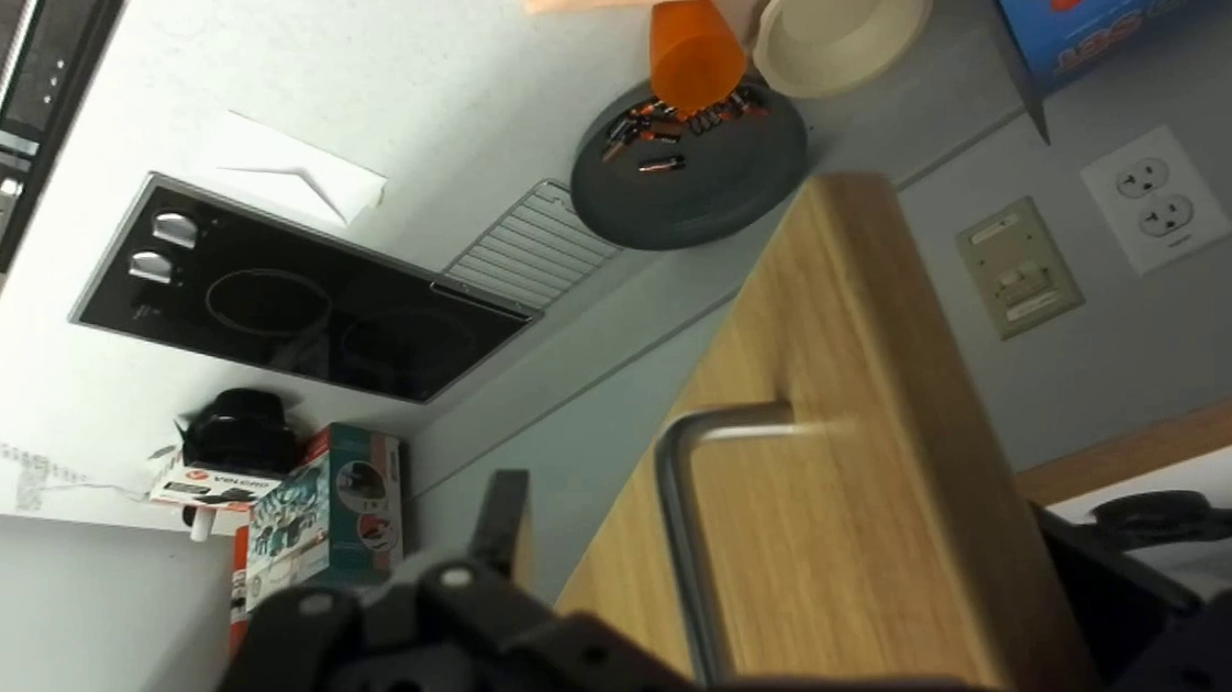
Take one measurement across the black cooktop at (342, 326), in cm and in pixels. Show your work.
Actual span ≈ 49.1 cm
Edge pixels: (113, 247), (467, 370)
Apparent span = √((467 - 113)² + (370 - 247)²) = 375 px
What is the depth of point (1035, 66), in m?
0.591
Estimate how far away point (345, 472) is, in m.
1.256
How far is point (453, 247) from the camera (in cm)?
95.8
